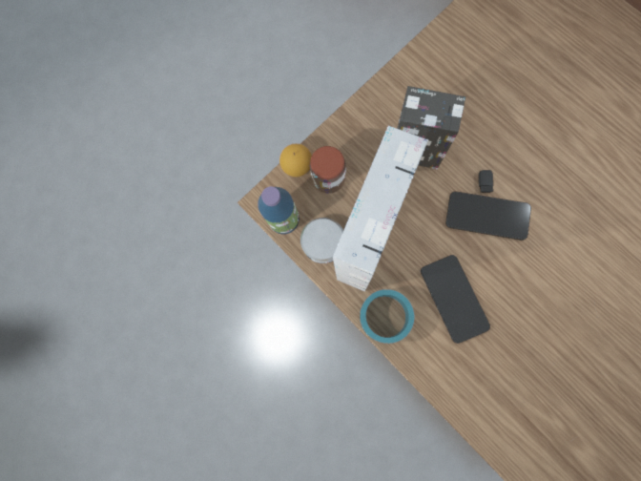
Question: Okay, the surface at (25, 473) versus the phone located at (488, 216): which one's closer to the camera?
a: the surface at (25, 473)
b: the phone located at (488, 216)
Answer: b

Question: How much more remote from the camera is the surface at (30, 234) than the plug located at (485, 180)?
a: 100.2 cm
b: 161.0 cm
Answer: a

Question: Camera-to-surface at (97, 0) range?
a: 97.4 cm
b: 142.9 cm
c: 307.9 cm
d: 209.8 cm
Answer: d

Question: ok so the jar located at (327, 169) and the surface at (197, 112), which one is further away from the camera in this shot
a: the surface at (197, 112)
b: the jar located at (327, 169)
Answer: a

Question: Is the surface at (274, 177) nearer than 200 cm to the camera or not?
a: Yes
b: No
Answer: a

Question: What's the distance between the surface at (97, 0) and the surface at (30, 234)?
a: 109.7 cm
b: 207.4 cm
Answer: a

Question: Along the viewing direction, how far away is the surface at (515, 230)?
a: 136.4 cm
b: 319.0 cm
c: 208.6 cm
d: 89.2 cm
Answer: d

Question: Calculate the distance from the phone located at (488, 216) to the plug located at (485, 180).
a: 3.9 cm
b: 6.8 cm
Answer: b

